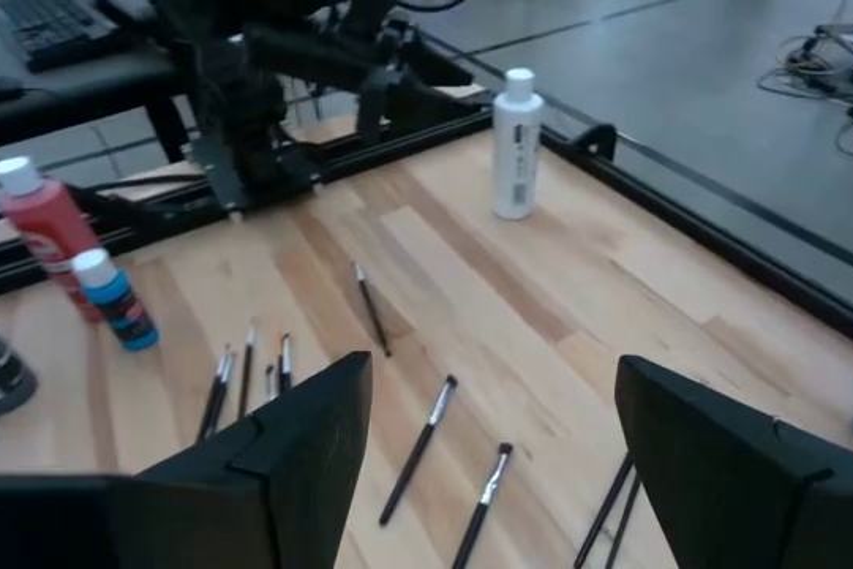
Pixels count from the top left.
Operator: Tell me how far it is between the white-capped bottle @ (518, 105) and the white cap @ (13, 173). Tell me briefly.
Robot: Close to 44.3 centimetres.
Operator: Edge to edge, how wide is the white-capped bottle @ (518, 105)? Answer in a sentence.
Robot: I'd put it at 4.4 centimetres.
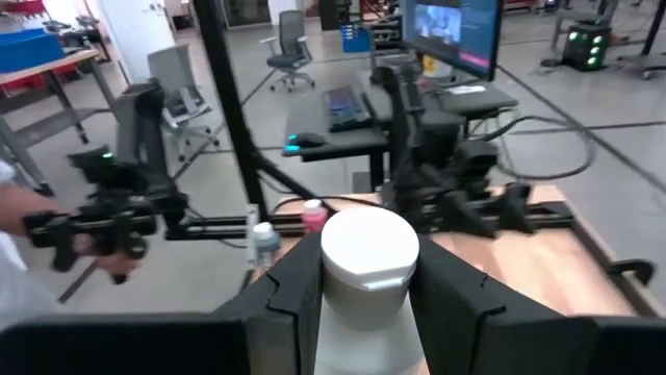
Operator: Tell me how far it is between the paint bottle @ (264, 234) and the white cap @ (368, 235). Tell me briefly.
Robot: Close to 56.6 centimetres.
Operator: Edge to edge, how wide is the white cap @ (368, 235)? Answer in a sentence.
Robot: I'd put it at 2.6 centimetres.
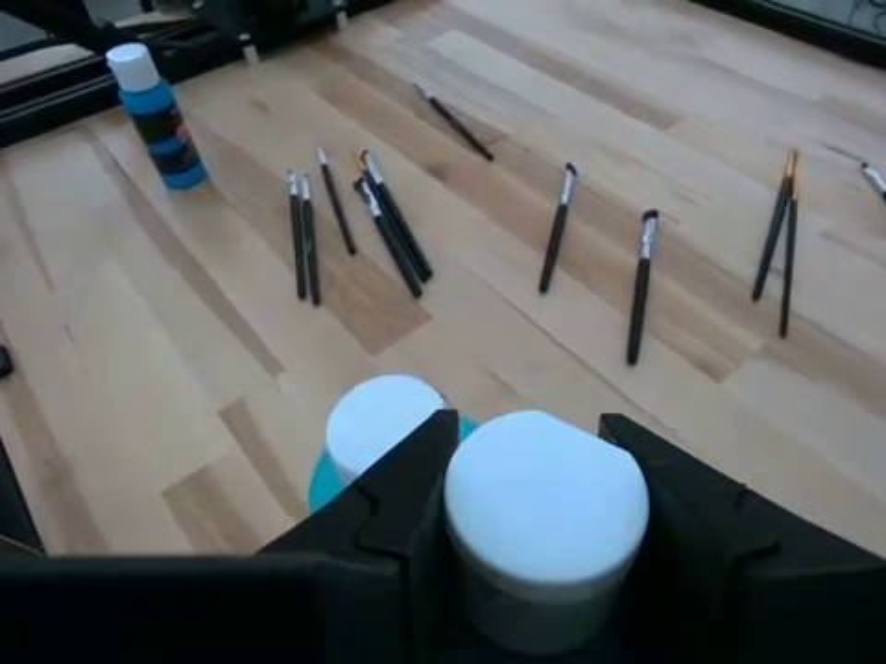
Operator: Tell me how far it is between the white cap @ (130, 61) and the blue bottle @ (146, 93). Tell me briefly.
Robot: Close to 2.1 centimetres.
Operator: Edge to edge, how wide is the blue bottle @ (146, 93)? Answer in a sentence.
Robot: I'd put it at 3.2 centimetres.
